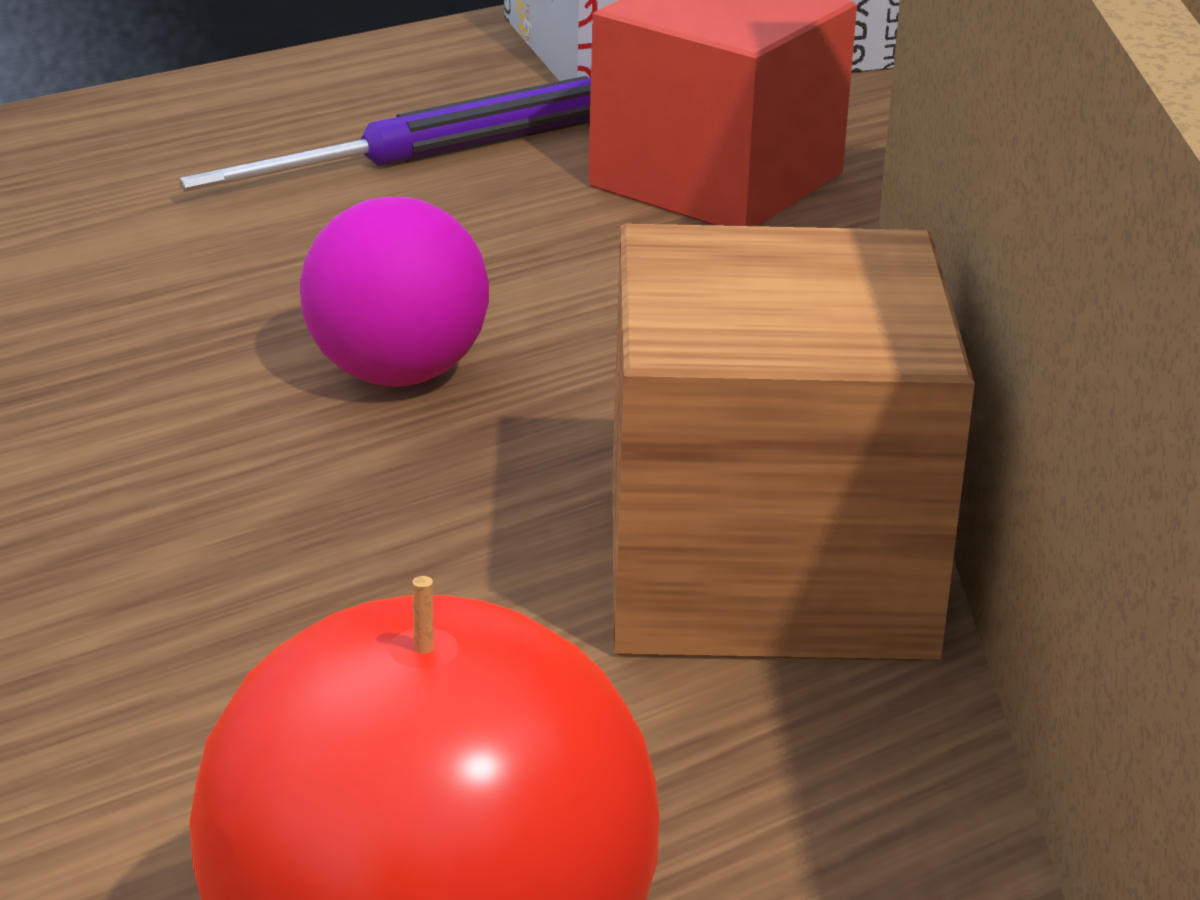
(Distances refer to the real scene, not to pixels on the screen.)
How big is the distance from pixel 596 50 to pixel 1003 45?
174 mm

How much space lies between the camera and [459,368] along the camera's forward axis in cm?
48.1

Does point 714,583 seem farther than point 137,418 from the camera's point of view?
No

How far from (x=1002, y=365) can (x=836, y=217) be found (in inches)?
6.69

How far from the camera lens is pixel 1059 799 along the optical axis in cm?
34.8

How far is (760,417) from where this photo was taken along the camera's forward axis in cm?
37.1

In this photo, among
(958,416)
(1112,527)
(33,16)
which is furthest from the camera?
(33,16)

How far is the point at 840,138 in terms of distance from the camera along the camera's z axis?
562 mm

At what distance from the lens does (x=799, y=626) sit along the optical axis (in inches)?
15.40

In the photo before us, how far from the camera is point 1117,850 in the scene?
316 millimetres

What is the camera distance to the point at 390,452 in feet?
1.48

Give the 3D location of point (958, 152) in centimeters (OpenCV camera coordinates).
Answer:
(6.4, -5.3, 41.8)

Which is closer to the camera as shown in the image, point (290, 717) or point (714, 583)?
point (290, 717)

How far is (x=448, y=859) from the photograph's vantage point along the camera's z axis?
0.924ft

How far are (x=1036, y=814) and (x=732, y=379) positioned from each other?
3.24 inches

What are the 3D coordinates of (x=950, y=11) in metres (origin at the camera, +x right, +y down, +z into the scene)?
(0.064, -0.080, 0.425)

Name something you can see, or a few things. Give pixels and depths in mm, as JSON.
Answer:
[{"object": "screwdriver", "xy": [437, 130], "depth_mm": 567}, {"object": "ball", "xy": [394, 291], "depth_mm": 449}]

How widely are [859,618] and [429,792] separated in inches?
4.95
